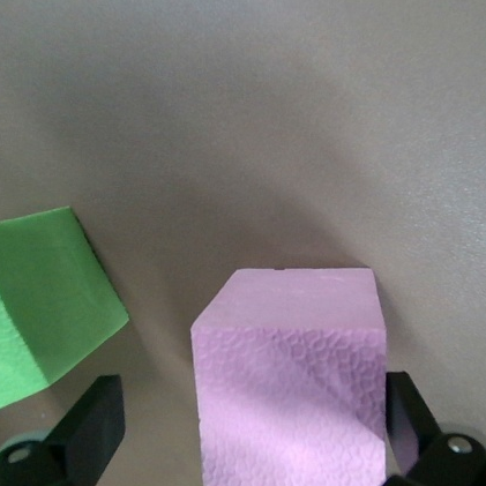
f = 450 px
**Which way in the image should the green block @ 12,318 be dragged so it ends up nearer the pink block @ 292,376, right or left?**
Right

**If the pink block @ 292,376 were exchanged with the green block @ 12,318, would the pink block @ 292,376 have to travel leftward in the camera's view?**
Yes

